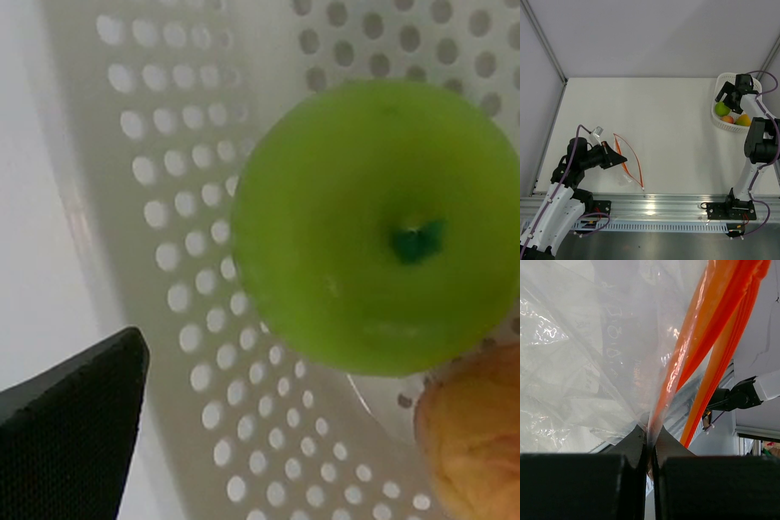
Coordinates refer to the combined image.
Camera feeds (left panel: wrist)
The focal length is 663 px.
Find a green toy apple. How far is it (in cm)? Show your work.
Pixel: (379, 226)
Edge pixels: (381, 81), (381, 376)
Span in the image = 376 - 81 = 295 px
Physical span ≈ 7.2 cm
Depth = focal length × physical span / span in the image = 663 × 7.2 / 295 = 16.2 cm
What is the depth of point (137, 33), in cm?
17.6
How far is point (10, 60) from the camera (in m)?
0.284
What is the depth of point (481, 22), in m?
0.199
